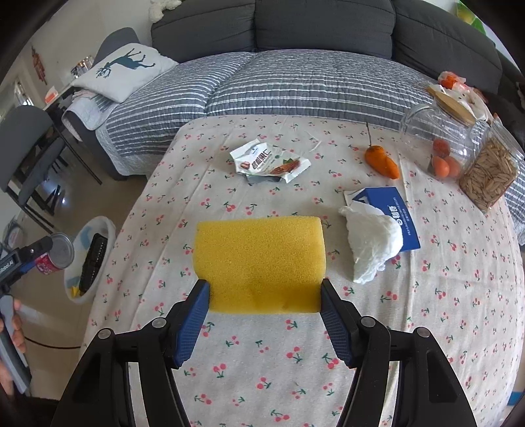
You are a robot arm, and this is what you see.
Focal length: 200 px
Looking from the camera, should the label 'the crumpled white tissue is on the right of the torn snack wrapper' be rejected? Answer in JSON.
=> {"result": "no"}
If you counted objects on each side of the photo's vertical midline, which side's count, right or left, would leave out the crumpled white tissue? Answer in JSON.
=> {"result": "left"}
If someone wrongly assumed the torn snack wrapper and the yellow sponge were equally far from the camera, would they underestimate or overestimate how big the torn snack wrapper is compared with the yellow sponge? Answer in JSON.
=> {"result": "underestimate"}
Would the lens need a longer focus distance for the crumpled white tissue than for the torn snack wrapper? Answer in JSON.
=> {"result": "no"}
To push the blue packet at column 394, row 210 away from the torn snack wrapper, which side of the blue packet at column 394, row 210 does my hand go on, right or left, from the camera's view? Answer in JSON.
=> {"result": "left"}
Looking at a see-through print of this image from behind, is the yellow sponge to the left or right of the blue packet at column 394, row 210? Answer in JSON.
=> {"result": "right"}
